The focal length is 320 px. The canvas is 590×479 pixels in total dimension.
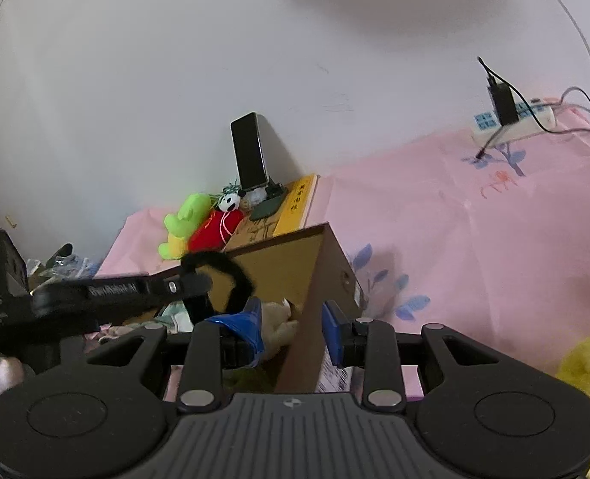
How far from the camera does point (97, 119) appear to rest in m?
0.731

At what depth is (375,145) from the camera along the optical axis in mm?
635

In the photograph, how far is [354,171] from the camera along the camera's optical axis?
2.081ft

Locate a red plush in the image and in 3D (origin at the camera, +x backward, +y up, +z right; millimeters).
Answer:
(215,229), at (-684, 22, -174)

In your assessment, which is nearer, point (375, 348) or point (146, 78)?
point (375, 348)

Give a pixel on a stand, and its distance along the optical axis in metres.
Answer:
(269, 205), 0.682 metres

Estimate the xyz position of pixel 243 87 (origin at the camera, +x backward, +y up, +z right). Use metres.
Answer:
(-0.617, 0.320, -0.109)

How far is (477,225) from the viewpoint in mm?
347

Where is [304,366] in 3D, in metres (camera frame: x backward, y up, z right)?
(-0.212, -0.089, 0.007)

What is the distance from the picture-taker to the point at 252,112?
64.9cm

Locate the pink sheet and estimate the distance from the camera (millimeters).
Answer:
[487,227], 335 millimeters

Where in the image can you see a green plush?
[182, 222]

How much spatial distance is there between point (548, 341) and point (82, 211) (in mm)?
1280

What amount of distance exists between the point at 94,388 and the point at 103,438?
0.053 feet

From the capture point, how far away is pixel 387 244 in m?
0.415

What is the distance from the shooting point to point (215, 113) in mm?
665

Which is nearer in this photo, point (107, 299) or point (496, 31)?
point (107, 299)

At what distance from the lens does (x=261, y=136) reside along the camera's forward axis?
2.232 feet

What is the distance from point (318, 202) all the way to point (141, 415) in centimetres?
57.0

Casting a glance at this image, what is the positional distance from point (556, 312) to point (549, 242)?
9.1 centimetres

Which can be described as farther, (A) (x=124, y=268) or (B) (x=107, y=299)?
(A) (x=124, y=268)
